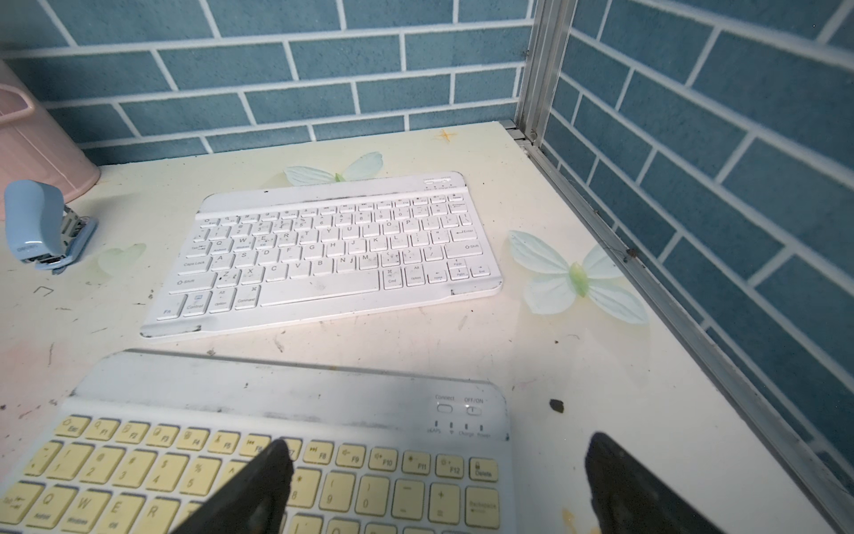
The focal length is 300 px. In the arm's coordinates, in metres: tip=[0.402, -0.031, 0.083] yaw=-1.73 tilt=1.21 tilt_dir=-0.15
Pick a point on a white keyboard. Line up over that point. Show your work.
White keyboard: at (307, 252)
Going straight down, the gripper lands at: (433, 491)
Gap right in the image ≈ -0.103 m
Gap up in the image ≈ 0.150 m
Image right, in the arm's axes = (cos(yaw), sin(yaw)) = (cos(-1.73), sin(-1.73)) = (-0.159, -0.987)
Image up, in the arm's axes = (-sin(yaw), cos(yaw)) = (0.987, -0.159)
Move = gap right × image right + gap up × image up = -0.103 × (-0.159, -0.987) + 0.150 × (0.987, -0.159) = (0.164, 0.078) m
Target = tip + move = (0.402, -0.031) + (0.164, 0.078) = (0.566, 0.047) m
Distance to move = √(0.164² + 0.078²) = 0.182 m
Lined up before moving (within 0.02 m)? 0.182 ≥ 0.02, so no
